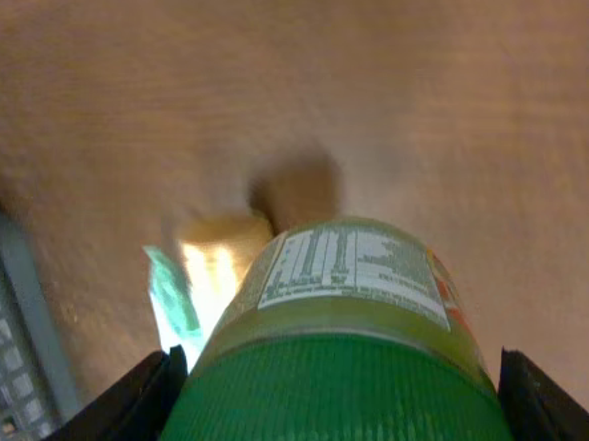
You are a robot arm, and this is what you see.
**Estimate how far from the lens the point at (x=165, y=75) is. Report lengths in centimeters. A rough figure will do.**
Around 26 cm.

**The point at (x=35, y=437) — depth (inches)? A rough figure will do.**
The point at (x=35, y=437) sits about 21 in away.

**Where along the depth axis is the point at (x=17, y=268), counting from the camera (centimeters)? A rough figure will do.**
Close to 50 cm.

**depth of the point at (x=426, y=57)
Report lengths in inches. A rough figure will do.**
Maybe 6 in.

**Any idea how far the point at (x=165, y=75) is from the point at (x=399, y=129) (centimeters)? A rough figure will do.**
Roughly 15 cm.

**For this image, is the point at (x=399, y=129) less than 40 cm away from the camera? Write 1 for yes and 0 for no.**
1

